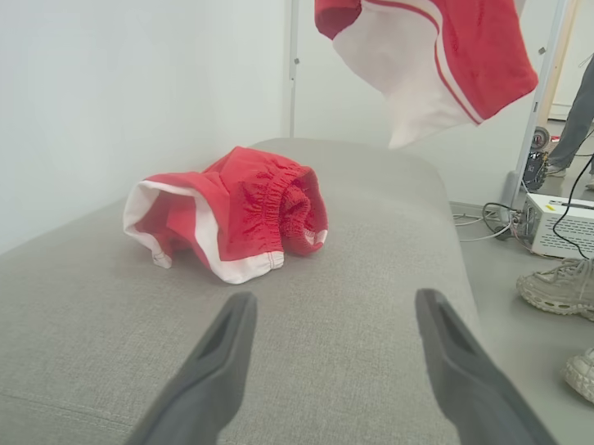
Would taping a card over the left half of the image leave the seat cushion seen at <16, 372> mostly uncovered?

No

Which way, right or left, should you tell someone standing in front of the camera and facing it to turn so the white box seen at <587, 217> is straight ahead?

Left

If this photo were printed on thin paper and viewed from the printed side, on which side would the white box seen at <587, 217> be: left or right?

Right

